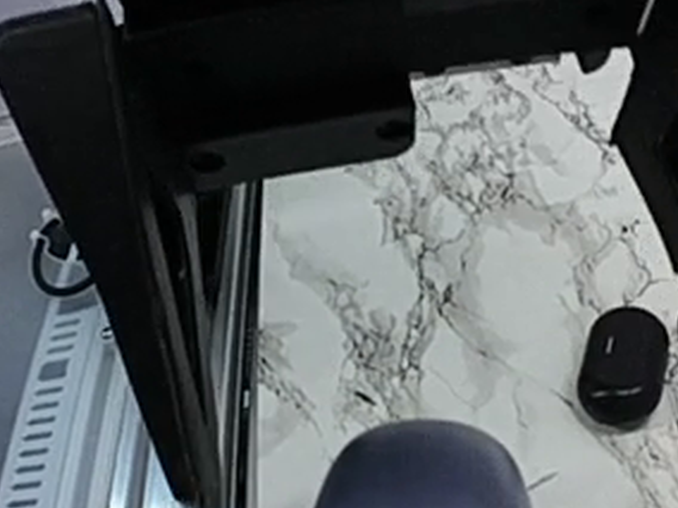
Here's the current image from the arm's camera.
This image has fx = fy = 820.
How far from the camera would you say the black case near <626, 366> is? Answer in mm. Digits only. 353
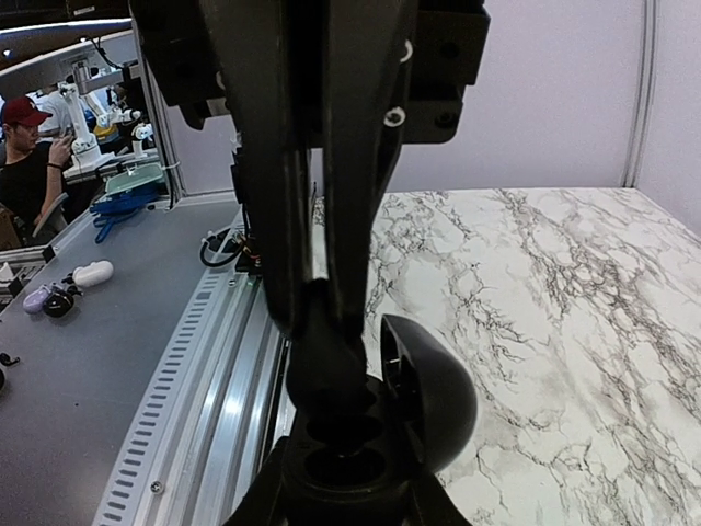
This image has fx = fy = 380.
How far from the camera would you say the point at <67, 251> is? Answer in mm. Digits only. 598
